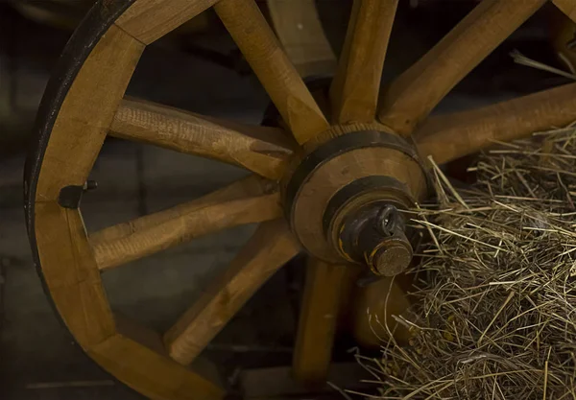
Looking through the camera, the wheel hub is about 1.6 m away.
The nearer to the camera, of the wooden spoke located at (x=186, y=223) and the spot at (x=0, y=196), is the wooden spoke located at (x=186, y=223).
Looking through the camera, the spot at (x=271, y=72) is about 1.6 m away.
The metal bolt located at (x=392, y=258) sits 1.5 m from the camera.
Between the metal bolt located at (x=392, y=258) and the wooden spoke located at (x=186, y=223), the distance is 0.3 m.
